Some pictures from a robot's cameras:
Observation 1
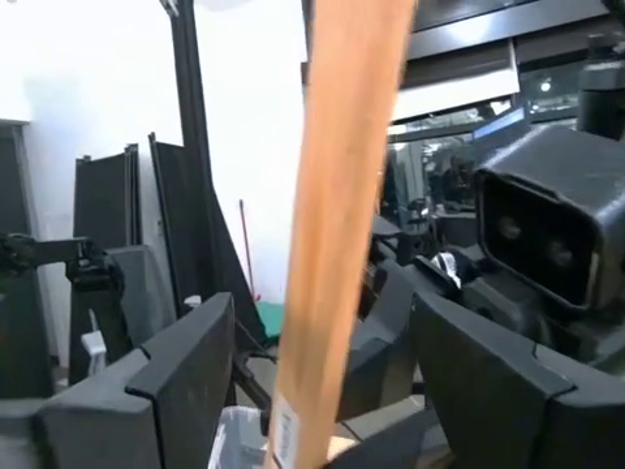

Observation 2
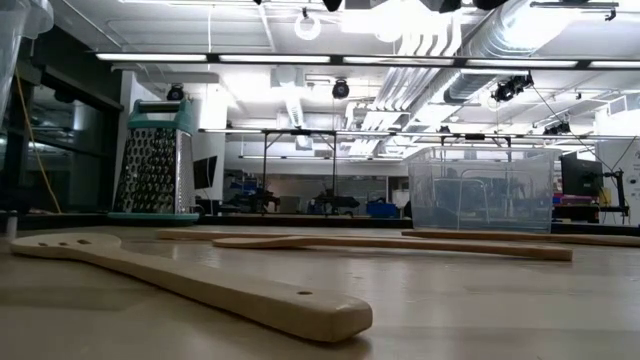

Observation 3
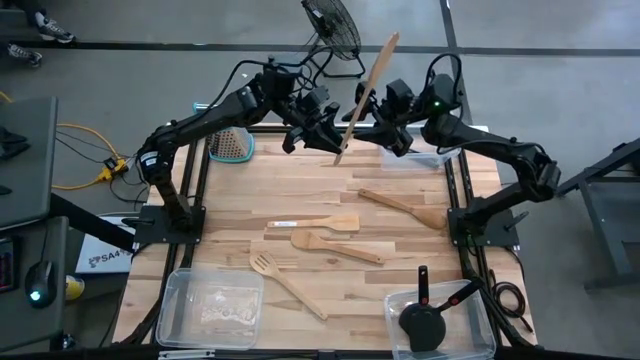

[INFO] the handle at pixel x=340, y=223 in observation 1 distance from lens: 8.4 centimetres
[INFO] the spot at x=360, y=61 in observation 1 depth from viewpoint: 7.5 centimetres
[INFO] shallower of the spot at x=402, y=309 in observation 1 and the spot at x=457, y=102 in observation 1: the spot at x=402, y=309 in observation 1
